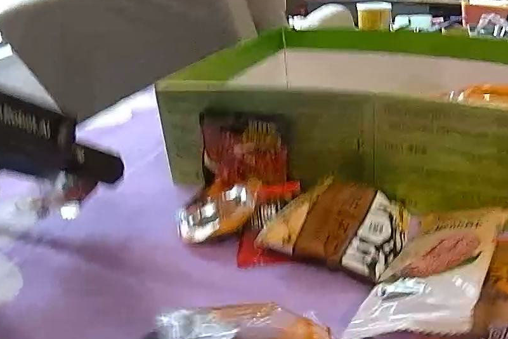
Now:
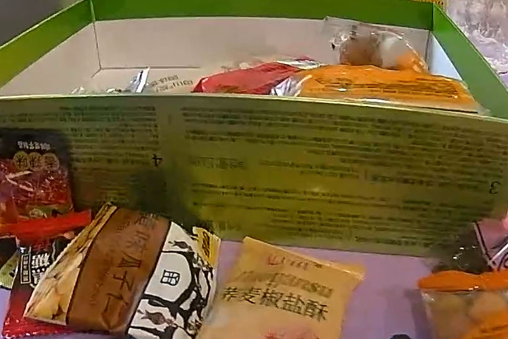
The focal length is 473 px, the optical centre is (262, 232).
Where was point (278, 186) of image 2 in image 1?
[449, 170]
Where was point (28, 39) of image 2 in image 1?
[237, 55]
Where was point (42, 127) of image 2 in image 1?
[268, 112]
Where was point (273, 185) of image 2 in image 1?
[445, 169]
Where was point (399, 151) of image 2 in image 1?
out of view
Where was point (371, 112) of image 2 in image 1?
out of view
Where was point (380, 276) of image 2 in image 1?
out of view
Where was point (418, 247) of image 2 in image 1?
out of view
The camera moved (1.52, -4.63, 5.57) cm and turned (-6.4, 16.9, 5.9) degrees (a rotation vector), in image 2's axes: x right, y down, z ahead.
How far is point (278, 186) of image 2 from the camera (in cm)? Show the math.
In image 1: (449, 170)
Lens distortion: too large to triangulate
Depth by eye ≈ 18.4 cm
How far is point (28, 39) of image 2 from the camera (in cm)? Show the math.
In image 1: (237, 55)
Lens distortion: too large to triangulate
Depth by eye ≈ 26.5 cm
